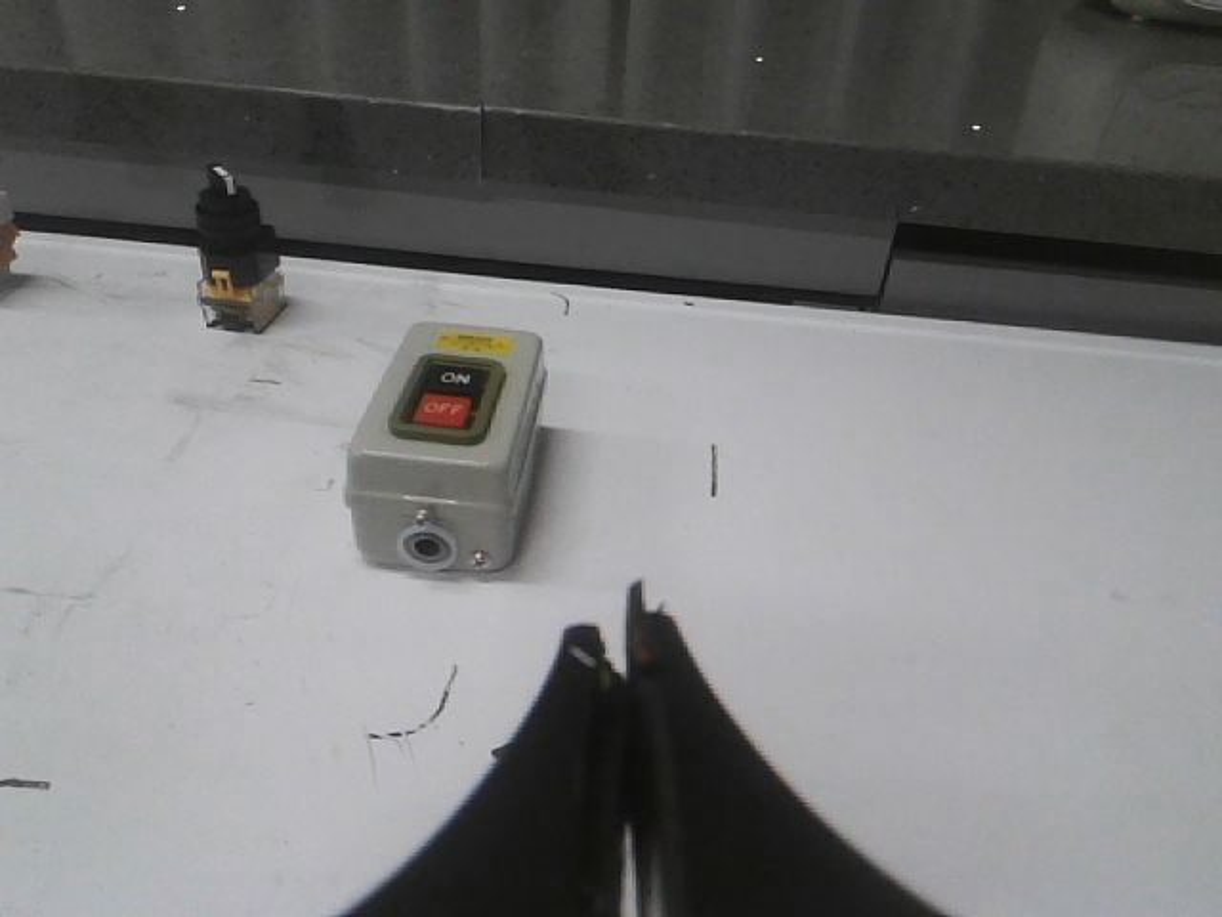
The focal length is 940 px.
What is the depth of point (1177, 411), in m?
0.463
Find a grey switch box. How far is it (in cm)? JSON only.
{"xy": [447, 430], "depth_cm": 31.6}
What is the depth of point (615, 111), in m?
0.490
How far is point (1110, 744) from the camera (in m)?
0.294
